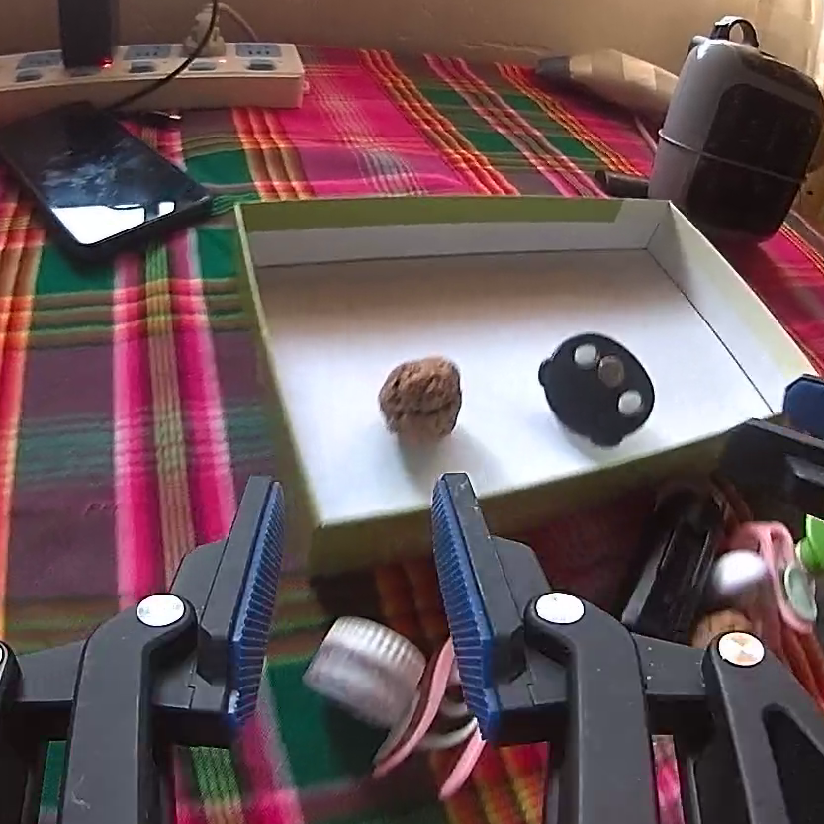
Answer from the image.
**Express, in the camera's frame, the shift needed to bring the white cap at column 367, row 667 to the location of the walnut at column 421, row 395: left/right, up/down, forward/back. Give it in cm.**
right by 1.8 cm / up by 6.1 cm / forward by 6.1 cm

**Measured against the phone at column 100, row 182, does the walnut at column 421, row 395 sit left or right in the frame?**
right

**depth check: moving the pink clip at column 428, row 708 to the walnut at column 421, row 395, does it go closer to the camera or farther from it?**
farther

